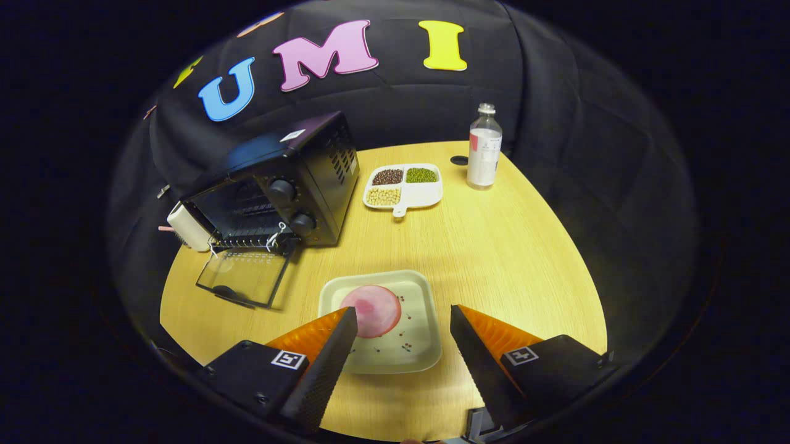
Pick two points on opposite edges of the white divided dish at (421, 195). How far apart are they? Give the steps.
Actual span ≈ 16.2 cm
Opposite edges: (364, 192), (442, 188)
Span in the image = √((442 − 364)² + (192 − 188)²) = 78 px
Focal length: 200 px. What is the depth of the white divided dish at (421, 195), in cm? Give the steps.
Distance = focal length × actual span ÷ span in the image = 200 × 16.2 ÷ 78 = 41.5 cm
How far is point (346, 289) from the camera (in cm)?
27.6
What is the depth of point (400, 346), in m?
0.208
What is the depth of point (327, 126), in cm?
27.7
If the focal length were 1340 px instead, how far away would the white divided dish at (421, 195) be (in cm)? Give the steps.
Distance = focal length × actual span ÷ span in the image = 1340 × 16.2 ÷ 78 = 278.3 cm
